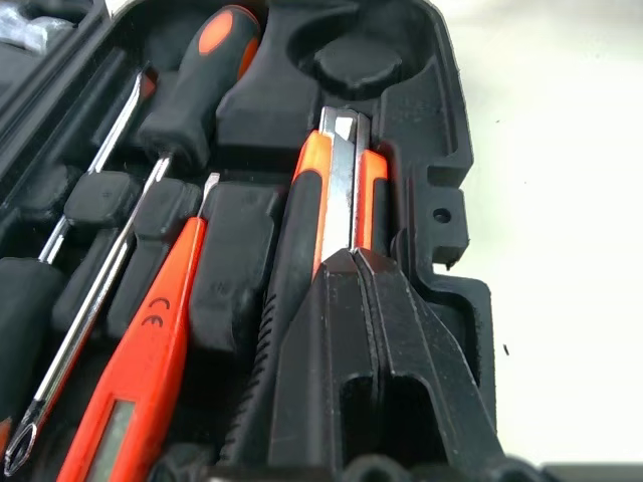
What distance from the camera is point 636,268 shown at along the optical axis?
12.0 centimetres

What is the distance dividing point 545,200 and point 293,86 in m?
0.096

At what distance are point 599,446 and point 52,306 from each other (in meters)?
0.141

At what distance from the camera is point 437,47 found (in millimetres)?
146

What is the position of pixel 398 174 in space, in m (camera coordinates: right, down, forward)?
(0.023, -0.020, 0.115)

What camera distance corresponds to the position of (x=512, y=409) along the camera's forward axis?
3.90 inches

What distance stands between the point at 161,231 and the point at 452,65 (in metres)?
0.111

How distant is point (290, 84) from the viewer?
0.458ft

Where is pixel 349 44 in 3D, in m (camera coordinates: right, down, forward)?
(0.012, -0.083, 0.163)

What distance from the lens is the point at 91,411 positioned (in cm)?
7.9

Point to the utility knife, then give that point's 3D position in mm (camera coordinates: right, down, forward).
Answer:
[337,187], at (5, -16, 114)

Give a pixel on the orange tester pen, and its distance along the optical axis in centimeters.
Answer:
[141,351], 8.6 centimeters

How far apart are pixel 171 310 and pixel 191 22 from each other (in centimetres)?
14.4

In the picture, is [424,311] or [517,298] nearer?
[424,311]

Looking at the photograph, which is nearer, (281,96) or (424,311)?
(424,311)

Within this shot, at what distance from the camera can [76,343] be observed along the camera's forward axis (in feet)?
0.316

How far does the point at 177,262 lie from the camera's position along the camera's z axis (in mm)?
101

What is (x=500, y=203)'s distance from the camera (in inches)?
5.33

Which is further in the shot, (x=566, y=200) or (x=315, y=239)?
(x=566, y=200)
